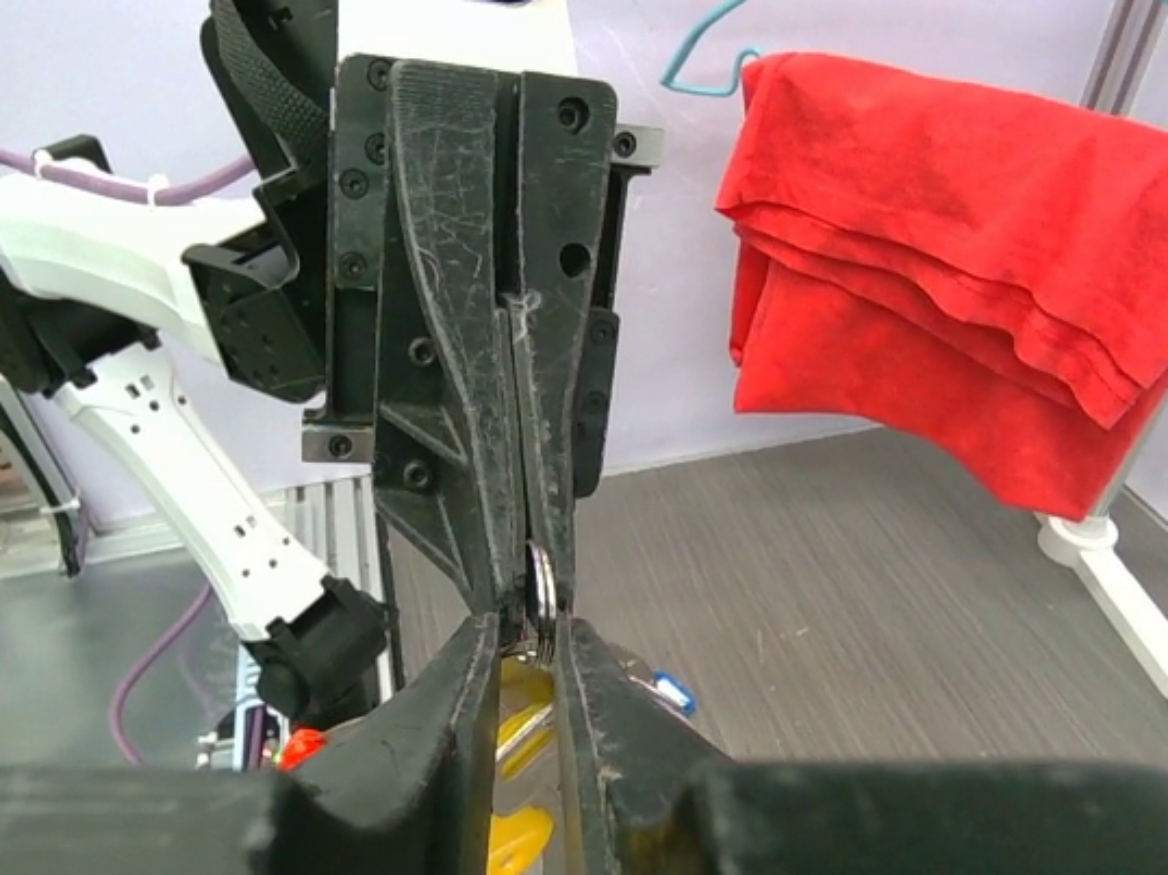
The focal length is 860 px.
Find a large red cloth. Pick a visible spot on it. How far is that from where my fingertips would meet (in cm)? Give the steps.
Where the fingertips would meet: at (525, 633), depth ≈ 14.9 cm
Large red cloth: at (980, 270), depth ≈ 52.9 cm
Forward = object depth − fingertip depth = 52.9 − 14.9 = 38.0 cm
Right of the fingertips ≈ 27.9 cm
Down from the fingertips ≈ -18.1 cm
Distance = √(forward² + right² + down²) = √(38.0² + 27.9² + (-18.1)²) = 50.5 cm
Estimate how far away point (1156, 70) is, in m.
0.724
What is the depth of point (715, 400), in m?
0.905
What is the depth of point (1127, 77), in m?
0.733
